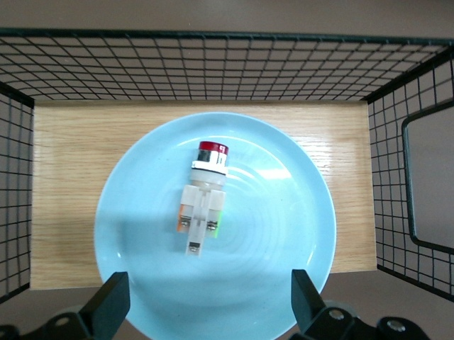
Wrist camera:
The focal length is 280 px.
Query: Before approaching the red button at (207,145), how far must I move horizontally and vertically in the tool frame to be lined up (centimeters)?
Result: Left 1 cm and up 8 cm
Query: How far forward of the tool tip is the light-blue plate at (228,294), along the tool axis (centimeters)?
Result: 6 cm
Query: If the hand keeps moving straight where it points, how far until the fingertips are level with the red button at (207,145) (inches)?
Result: 2 in
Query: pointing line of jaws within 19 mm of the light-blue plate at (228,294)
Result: No
